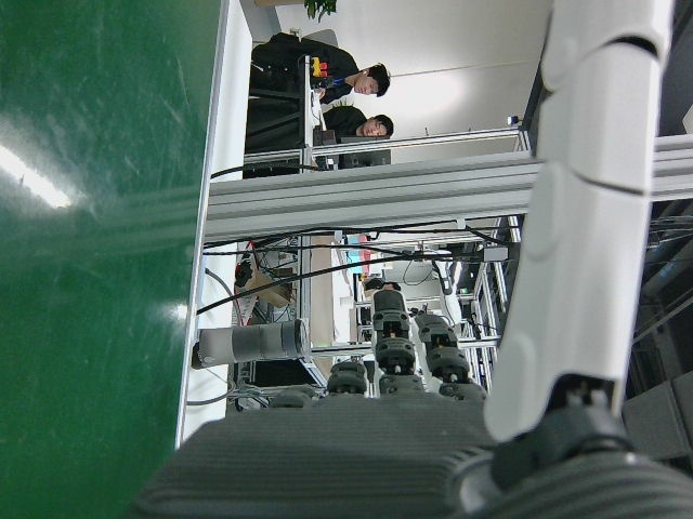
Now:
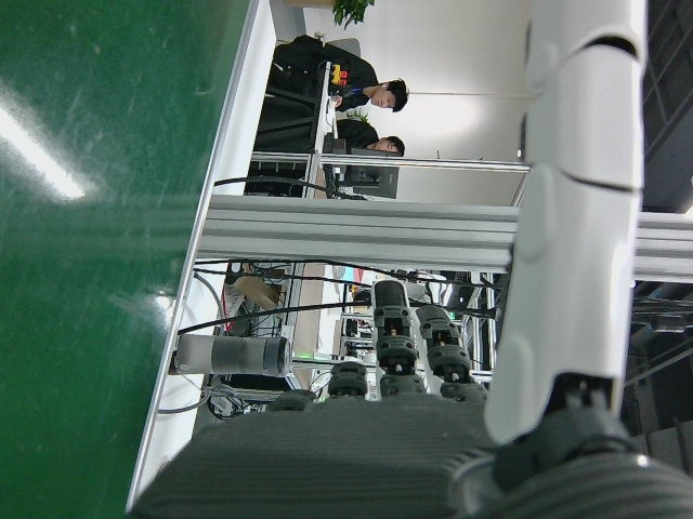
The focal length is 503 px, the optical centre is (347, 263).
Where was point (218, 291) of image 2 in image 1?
[230, 285]
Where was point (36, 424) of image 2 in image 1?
[97, 355]
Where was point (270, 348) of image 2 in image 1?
[286, 332]
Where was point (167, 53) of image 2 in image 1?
[157, 46]
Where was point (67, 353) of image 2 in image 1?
[113, 299]
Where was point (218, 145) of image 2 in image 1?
[212, 129]
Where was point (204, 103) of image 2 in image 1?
[194, 90]
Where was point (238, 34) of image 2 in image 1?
[216, 27]
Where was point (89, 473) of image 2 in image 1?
[143, 405]
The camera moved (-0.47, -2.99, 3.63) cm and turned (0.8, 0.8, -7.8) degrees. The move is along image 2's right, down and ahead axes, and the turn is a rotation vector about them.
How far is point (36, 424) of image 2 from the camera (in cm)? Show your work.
Same point in image 1: (97, 355)
Lens distortion: small
Without the rotation = (97, 355) rotated by (-0.8, -0.8, 7.8) degrees = (77, 327)
Parallax in y = 327 - 424 = -97 px
Pixels from centre = 327 - 263 = 64 px
Depth = (focal length * move down - pixels from centre * move ahead) / parallax = (503 * (-2.99) - 64 * 3.63) / (-97) = (-1503.97 - 232.32) / (-97) = -1736.29 / (-97) = 17.9 cm
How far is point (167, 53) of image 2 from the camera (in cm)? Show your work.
Same point in image 1: (157, 46)
Lens distortion: small
Without the rotation = (157, 46) rotated by (-0.8, -0.8, 7.8) degrees = (181, 29)
Parallax in y = 29 - 53 = -24 px
Pixels from centre = 29 - 263 = -234 px
Depth = (focal length * move down - pixels from centre * move ahead) / parallax = (503 * (-2.99) - (-234) * 3.63) / (-24) = (-1503.97 - (-849.42)) / (-24) = -654.55 / (-24) = 27.3 cm
